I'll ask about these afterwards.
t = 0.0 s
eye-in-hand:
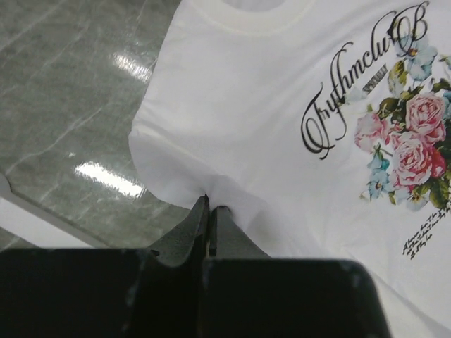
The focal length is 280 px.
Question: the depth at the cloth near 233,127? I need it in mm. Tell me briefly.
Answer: Its depth is about 325 mm.

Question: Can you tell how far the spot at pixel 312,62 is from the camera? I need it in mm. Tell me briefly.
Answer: 331 mm or so.

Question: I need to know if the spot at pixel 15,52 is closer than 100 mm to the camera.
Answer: nope

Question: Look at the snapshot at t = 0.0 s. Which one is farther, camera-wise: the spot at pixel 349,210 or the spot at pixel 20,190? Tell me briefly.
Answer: The spot at pixel 349,210 is the farther one.

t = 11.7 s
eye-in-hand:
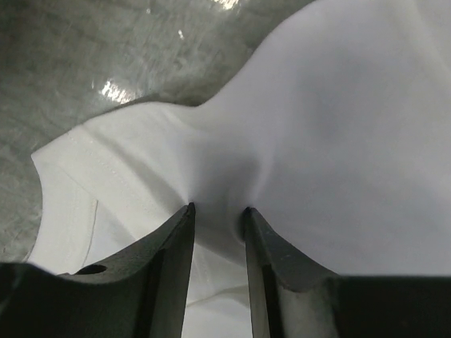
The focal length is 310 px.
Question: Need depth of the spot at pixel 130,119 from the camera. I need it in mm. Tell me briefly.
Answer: It's 138 mm away.

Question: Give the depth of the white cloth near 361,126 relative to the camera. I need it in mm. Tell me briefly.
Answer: Depth: 132 mm.

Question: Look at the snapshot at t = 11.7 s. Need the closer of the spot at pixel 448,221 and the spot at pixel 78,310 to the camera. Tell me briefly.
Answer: The spot at pixel 78,310 sits closer.

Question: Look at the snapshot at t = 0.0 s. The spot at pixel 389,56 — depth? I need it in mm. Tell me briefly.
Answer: Its depth is about 343 mm.

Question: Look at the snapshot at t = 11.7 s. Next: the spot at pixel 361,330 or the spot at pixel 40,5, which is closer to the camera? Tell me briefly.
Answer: It's the spot at pixel 361,330.

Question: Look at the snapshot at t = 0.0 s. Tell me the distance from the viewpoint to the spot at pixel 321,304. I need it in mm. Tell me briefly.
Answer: 30 mm or so.

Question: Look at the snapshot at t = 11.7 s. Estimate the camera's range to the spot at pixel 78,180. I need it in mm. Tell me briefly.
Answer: 154 mm from the camera.

